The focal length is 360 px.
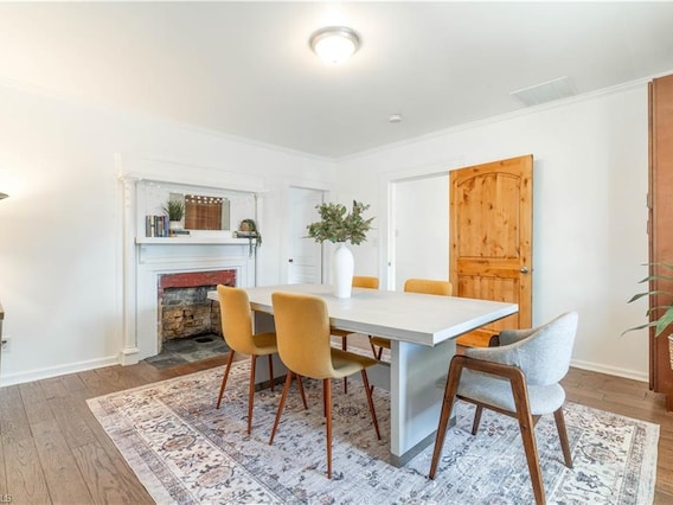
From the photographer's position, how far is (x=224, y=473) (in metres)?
1.77

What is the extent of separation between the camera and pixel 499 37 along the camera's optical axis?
2.28 metres

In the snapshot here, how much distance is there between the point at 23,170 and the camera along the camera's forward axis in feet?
9.84

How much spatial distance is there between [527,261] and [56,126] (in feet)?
14.6

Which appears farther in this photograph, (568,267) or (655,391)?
(568,267)

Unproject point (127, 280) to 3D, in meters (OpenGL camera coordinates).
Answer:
(-2.05, -0.27, -3.52)

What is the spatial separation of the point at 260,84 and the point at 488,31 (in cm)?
175

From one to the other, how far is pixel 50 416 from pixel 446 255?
494cm

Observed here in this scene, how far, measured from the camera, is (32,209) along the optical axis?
10.0 feet

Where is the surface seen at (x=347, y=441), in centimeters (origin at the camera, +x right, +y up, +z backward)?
(7, -109, -205)

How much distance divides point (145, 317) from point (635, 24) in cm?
455

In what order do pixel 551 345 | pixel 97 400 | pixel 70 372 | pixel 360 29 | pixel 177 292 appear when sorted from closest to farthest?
pixel 551 345, pixel 360 29, pixel 97 400, pixel 70 372, pixel 177 292

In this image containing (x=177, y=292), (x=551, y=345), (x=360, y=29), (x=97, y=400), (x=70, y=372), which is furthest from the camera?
(x=177, y=292)

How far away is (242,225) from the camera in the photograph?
445 centimetres

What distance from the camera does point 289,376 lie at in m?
2.02

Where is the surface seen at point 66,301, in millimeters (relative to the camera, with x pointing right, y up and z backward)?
(-2412, -440, -3223)

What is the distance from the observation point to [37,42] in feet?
7.82

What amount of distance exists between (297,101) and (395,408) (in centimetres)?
273

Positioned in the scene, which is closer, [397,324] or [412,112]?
[397,324]

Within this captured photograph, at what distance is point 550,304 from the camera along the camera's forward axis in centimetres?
341

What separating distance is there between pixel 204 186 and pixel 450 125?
2.85 m

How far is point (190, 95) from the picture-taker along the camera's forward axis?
125 inches
